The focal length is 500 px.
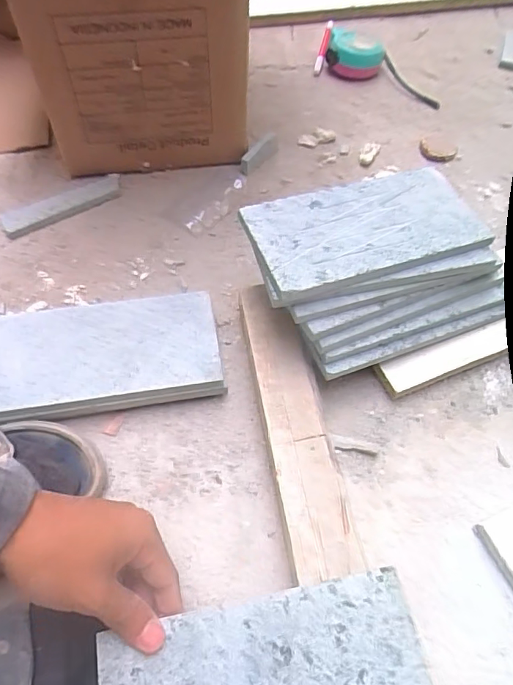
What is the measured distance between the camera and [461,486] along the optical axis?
1.394ft

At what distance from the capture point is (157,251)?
21.71 inches

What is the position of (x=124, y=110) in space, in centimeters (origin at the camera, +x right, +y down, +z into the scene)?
(-14.0, -24.7, 53.6)

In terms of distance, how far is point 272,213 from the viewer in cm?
42.5

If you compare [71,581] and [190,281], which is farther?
[190,281]

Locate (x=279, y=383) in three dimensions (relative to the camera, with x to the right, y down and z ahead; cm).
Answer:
(2.0, 3.5, 42.9)

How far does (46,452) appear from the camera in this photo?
0.41m

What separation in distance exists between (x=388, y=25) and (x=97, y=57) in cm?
54.5

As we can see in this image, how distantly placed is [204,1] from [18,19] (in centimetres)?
16.9

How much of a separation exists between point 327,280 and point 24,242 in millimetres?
356

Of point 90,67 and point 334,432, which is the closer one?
point 334,432

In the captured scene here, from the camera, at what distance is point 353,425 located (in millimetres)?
450

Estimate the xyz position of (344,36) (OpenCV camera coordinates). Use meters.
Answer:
(0.122, -0.428, 0.702)

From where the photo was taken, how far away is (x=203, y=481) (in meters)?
0.42

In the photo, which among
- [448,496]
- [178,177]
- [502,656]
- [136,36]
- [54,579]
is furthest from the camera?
[178,177]

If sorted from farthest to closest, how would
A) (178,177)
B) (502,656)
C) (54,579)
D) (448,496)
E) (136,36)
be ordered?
1. (178,177)
2. (136,36)
3. (448,496)
4. (502,656)
5. (54,579)

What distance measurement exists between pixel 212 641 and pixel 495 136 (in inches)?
26.66

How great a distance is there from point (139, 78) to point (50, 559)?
1.489 ft

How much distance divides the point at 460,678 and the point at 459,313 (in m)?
0.28

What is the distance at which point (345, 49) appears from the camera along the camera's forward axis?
702 millimetres

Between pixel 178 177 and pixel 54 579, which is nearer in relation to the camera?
pixel 54 579

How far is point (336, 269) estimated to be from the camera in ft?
1.30

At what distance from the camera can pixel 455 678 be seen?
35.7 centimetres
